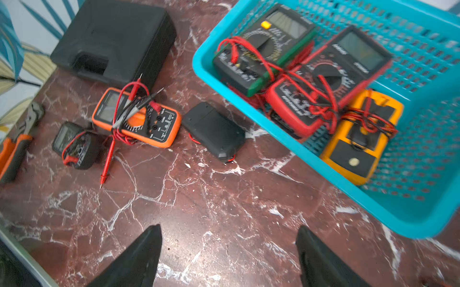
<question>If this photo were mirrored horizontally, would the orange multimeter @ (152, 127) appear to the right or left of the matte black rectangular multimeter @ (281, 32)? Answer in JSON.</question>
<answer>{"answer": "right"}</answer>
<question>To set a cup down as far from the black case @ (115, 43) as possible, which side of the image should it go on, left or right? Answer in JSON.</question>
<answer>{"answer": "right"}</answer>
<question>If this photo were flipped horizontally, left to right, would the matte black rectangular multimeter @ (281, 32) be on the right or left side of the orange multimeter @ (152, 127)? Answer in JSON.</question>
<answer>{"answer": "left"}</answer>
<question>In top-left-origin pixel coordinates, is the y of the orange multimeter @ (152, 127) minus the y of the matte black rectangular multimeter @ (281, 32) negative or positive? Answer in JSON.</question>
<answer>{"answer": "positive"}</answer>
